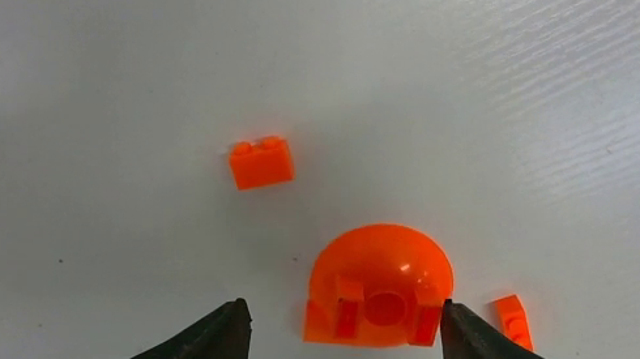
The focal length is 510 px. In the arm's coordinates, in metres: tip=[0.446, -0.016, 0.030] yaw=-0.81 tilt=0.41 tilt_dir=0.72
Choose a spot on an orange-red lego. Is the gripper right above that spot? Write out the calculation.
Orange-red lego: at (261, 163)
Going straight down, the gripper lands at: (343, 311)
Error right in the picture ≈ -0.022 m
Error up in the picture ≈ 0.042 m
Picture right, in the arm's axes = (cos(yaw), sin(yaw)) = (cos(-0.81), sin(-0.81)) = (0.689, -0.724)
Picture up, in the arm's axes = (-sin(yaw), cos(yaw)) = (0.724, 0.689)
Move = error right × picture right + error up × picture up = -0.022 × (0.689, -0.724) + 0.042 × (0.724, 0.689) = (0.015, 0.045) m
Goal = tip + move = (0.446, -0.016) + (0.015, 0.045) = (0.461, 0.029) m
Distance to move = √(0.015² + 0.045²) = 0.047 m
Lined up (within 0.02 m)? 0.047 ≥ 0.02, so no
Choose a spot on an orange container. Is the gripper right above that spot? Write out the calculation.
Orange container: at (383, 278)
Going straight down, the gripper lands at: (343, 311)
Error right in the picture ≈ 0.011 m
Error up in the picture ≈ 0.007 m
Picture right, in the arm's axes = (cos(yaw), sin(yaw)) = (cos(-0.81), sin(-0.81)) = (0.689, -0.724)
Picture up, in the arm's axes = (-sin(yaw), cos(yaw)) = (0.724, 0.689)
Move = error right × picture right + error up × picture up = 0.011 × (0.689, -0.724) + 0.007 × (0.724, 0.689) = (0.013, -0.003) m
Goal = tip + move = (0.446, -0.016) + (0.013, -0.003) = (0.459, -0.019) m
Distance to move = √(0.013² + (-0.003)²) = 0.013 m
Lined up (within 0.02 m)? 0.013 < 0.02, so yes
